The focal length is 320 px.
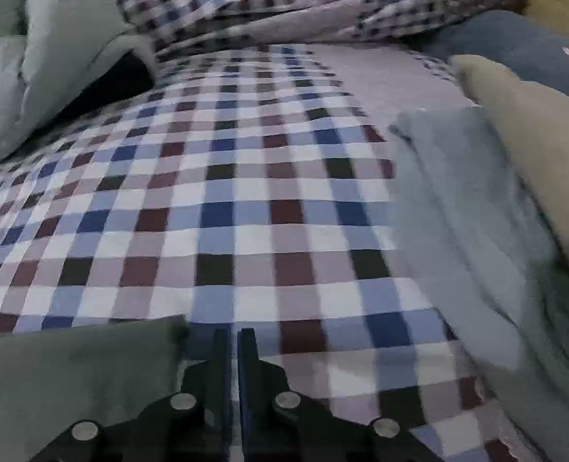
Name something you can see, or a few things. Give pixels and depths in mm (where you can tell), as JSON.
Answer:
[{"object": "light blue garment", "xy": [471, 218], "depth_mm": 177}, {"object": "dark blue cushion", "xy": [549, 53]}]

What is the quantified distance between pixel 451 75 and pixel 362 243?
1.798 feet

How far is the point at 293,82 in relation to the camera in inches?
15.78

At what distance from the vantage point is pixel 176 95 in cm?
37.8

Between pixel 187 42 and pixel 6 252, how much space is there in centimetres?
50.9

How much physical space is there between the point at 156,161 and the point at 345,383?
0.791 ft

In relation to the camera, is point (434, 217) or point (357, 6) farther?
point (357, 6)

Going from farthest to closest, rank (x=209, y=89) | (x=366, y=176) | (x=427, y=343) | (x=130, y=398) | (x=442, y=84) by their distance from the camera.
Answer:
(x=442, y=84) → (x=209, y=89) → (x=366, y=176) → (x=427, y=343) → (x=130, y=398)

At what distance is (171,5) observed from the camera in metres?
0.474

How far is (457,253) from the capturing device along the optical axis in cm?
17.7

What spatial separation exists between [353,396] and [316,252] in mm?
94

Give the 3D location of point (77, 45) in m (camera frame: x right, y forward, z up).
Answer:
(-0.256, 0.298, 0.254)

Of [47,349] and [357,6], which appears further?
[357,6]

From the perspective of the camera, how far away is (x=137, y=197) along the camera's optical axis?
23.7 centimetres

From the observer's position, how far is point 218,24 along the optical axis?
504mm

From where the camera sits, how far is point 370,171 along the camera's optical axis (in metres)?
0.262

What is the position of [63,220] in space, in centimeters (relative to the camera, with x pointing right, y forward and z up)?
(-18.1, 21.7, 1.2)

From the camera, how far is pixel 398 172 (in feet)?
0.719
